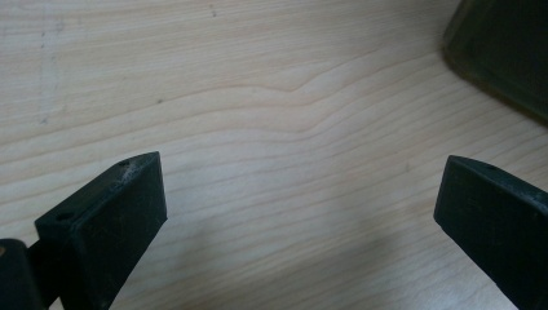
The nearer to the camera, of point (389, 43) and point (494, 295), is point (494, 295).
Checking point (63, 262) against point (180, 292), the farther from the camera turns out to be point (180, 292).
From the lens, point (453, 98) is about 144 mm away.
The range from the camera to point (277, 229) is 112 mm.
